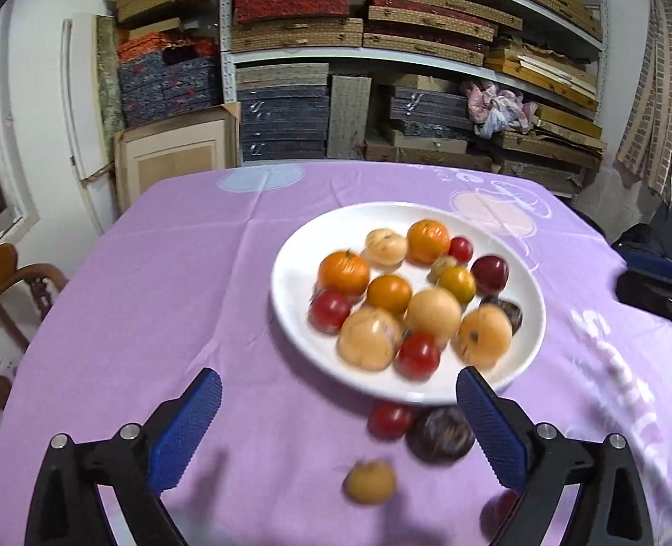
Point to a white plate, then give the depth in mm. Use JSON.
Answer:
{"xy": [291, 316], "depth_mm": 226}

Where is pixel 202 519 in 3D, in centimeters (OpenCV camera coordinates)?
(-8.6, 15.5, 12.2)

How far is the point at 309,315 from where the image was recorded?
24.2 centimetres

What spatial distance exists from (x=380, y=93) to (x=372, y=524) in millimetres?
1476

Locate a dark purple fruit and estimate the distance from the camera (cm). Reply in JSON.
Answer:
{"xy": [439, 434], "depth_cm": 15.5}

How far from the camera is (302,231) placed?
0.303m

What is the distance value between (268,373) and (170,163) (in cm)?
124.5

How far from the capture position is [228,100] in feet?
3.476

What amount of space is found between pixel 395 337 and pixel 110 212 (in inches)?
60.81

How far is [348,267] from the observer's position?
0.243m

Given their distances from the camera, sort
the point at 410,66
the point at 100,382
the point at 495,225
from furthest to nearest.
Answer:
the point at 410,66
the point at 495,225
the point at 100,382

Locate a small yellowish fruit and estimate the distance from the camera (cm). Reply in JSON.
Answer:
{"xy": [369, 481], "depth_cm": 13.6}

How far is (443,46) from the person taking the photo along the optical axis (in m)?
0.893

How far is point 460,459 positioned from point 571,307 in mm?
247

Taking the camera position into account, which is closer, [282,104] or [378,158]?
[282,104]

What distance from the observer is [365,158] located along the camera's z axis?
1.264 meters

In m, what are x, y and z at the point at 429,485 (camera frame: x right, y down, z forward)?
(0.061, 0.138, 0.146)

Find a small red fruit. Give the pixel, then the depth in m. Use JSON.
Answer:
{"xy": [390, 420], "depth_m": 0.165}

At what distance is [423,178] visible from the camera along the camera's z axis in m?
0.537

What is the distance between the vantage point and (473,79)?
3.462 ft

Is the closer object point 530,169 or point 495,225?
point 495,225
